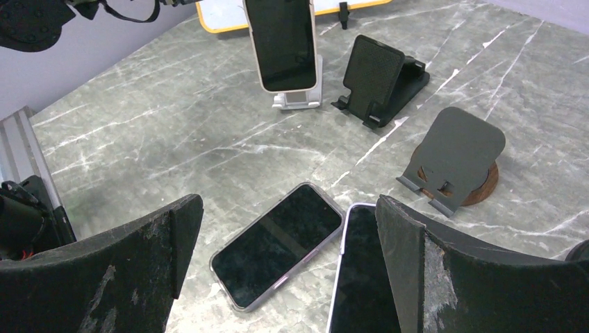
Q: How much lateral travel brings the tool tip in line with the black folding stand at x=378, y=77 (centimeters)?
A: For the black folding stand at x=378, y=77: 9.9 cm right.
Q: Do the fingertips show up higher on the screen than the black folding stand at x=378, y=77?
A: No.
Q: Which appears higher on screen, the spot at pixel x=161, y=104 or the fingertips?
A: In the picture, the spot at pixel x=161, y=104 appears higher than the fingertips.
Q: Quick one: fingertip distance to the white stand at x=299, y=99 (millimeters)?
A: Looks like 298 mm.
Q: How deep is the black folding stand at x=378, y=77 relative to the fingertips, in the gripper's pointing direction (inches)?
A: 9.0 in along the approach axis.
